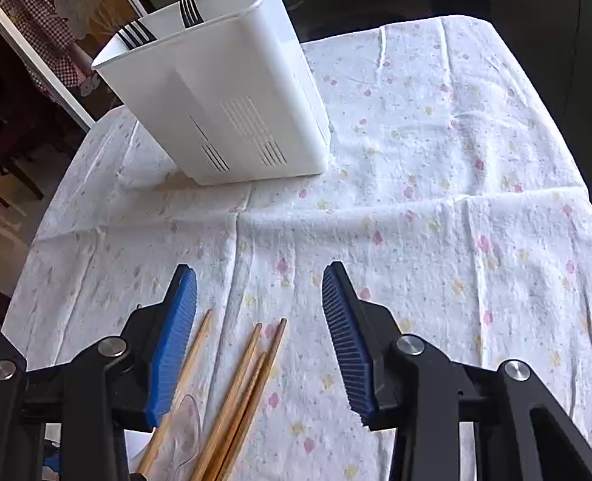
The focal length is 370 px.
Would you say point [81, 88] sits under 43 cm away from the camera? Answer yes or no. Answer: no
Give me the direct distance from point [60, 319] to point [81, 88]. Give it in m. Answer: approximately 1.095 m
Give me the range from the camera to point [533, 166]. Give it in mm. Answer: approximately 243 mm
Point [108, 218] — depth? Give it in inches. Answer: approximately 14.9 in
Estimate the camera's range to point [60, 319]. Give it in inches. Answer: approximately 12.8 in
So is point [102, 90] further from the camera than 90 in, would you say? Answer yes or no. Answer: no
